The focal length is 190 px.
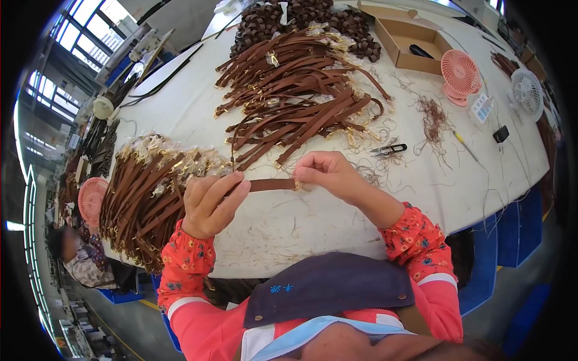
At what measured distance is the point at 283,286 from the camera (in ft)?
0.885

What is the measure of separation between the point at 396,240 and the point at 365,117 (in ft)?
1.067

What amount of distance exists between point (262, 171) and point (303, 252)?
231 millimetres

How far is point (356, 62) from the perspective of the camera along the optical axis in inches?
17.94

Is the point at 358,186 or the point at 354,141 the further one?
the point at 354,141

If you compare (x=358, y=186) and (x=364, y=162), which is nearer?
(x=358, y=186)

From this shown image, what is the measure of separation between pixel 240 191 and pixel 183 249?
0.147m

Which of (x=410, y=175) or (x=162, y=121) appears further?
(x=162, y=121)

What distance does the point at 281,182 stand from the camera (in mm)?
283

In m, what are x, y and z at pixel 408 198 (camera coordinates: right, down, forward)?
(0.292, 0.037, 0.366)

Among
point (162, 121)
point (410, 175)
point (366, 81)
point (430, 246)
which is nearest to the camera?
point (430, 246)

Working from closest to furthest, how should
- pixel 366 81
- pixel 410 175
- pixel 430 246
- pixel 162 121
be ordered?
1. pixel 430 246
2. pixel 410 175
3. pixel 366 81
4. pixel 162 121

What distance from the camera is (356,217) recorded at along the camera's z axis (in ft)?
1.280

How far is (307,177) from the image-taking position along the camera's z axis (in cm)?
29.3

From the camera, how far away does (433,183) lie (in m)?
0.351

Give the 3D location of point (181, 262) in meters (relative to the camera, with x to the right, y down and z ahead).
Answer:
(-0.170, 0.131, 0.246)

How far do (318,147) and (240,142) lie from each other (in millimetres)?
224

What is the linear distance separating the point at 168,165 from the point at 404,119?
0.649 meters

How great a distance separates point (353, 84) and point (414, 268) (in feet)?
1.608

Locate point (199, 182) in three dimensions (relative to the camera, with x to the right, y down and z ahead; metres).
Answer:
(-0.103, 0.000, 0.204)

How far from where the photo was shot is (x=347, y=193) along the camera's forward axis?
10.80 inches

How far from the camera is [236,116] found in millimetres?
562

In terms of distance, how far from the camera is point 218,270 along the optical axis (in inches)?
17.09
